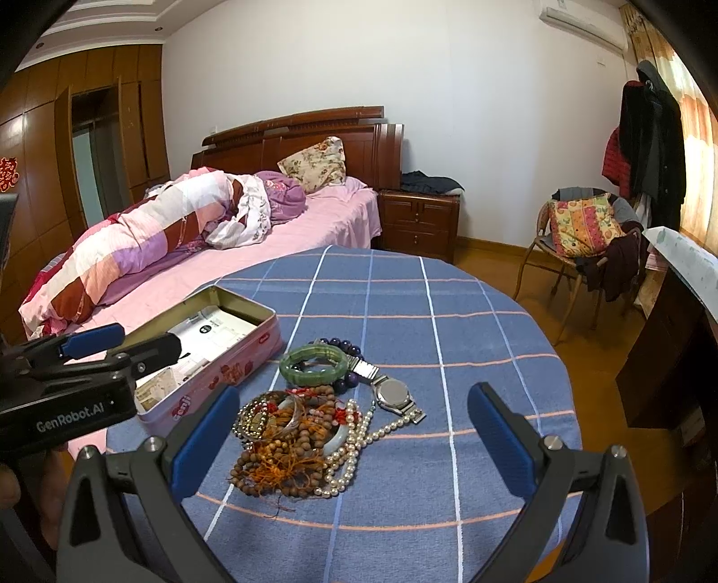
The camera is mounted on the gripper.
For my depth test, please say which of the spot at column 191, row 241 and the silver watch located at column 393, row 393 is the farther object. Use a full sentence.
For the spot at column 191, row 241 versus the silver watch located at column 393, row 393, the deeper object is the spot at column 191, row 241.
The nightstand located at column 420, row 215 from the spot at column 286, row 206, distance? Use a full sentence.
Measured point to point, the nightstand located at column 420, row 215 and the spot at column 286, row 206 are 85.0 centimeters apart.
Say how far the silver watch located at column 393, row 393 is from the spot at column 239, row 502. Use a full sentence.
The distance separating the silver watch located at column 393, row 393 and the spot at column 239, row 502 is roughly 17.6 centimeters.
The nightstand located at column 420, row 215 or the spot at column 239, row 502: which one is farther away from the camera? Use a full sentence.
Between the nightstand located at column 420, row 215 and the spot at column 239, row 502, the more distant from the lens is the nightstand located at column 420, row 215.
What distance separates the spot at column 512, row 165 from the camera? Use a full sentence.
In this image, the depth of the spot at column 512, row 165 is roughly 156.3 centimeters.
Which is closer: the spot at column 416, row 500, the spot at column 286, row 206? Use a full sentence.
Comparing how far the spot at column 416, row 500 and the spot at column 286, row 206 are from the camera, the nearer is the spot at column 416, row 500.
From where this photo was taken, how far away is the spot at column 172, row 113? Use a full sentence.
The picture puts the spot at column 172, row 113 at a depth of 204.0 centimeters.
